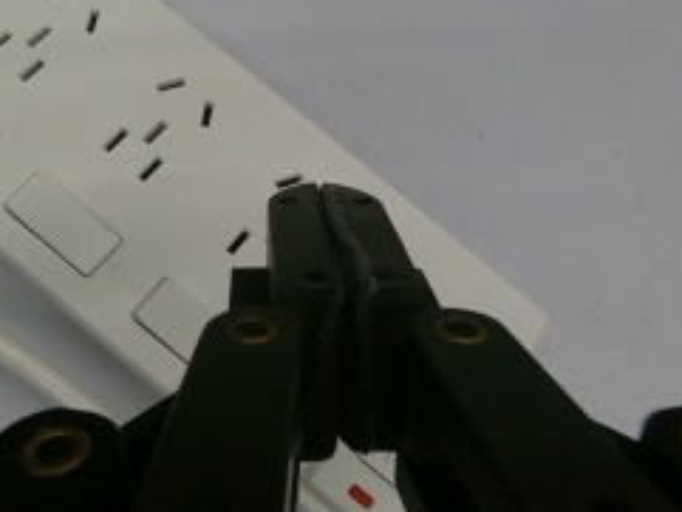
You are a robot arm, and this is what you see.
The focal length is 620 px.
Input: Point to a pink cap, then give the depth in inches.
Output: No pink cap visible.
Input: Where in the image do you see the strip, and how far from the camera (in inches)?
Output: (74, 131), 6 in
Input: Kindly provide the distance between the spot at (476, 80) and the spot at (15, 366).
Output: ~7 in.
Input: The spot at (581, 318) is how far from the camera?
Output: ~8 in.
